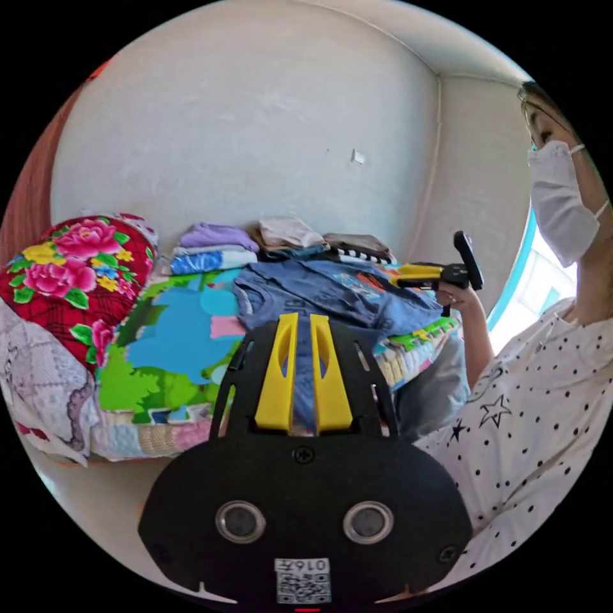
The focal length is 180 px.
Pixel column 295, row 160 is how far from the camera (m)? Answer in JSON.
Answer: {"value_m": 0.936}
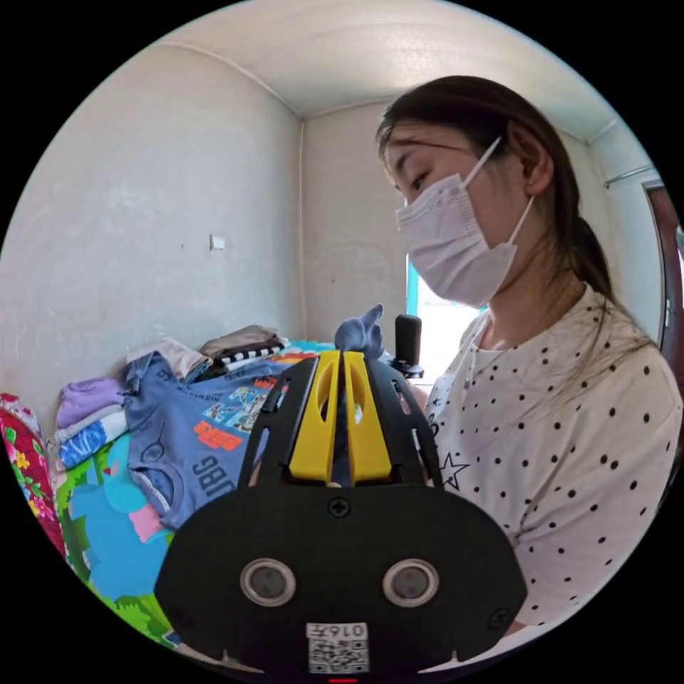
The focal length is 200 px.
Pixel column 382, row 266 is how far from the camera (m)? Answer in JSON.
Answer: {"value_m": 1.929}
